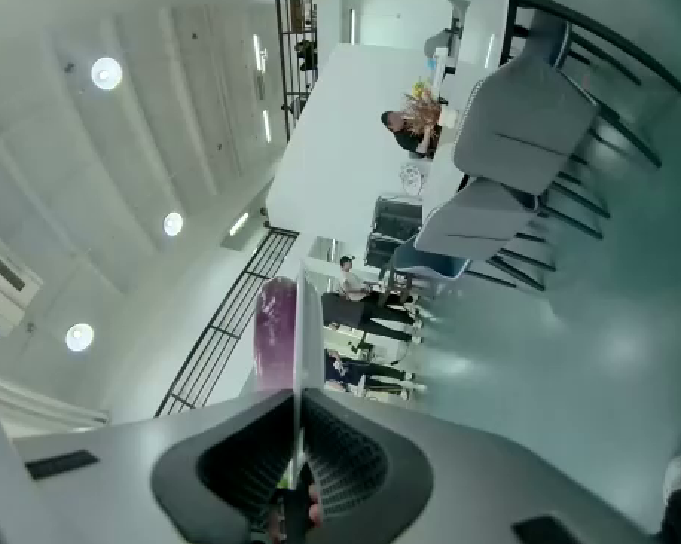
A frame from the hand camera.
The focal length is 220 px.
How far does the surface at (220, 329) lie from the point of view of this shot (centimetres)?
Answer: 416.4
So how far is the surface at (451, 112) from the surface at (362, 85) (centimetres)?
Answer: 305.7
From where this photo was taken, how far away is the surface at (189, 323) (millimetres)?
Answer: 4155
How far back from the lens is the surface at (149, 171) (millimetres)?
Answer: 4093
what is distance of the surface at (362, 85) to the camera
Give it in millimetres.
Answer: 3043
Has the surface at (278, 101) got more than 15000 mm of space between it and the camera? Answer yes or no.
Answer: no
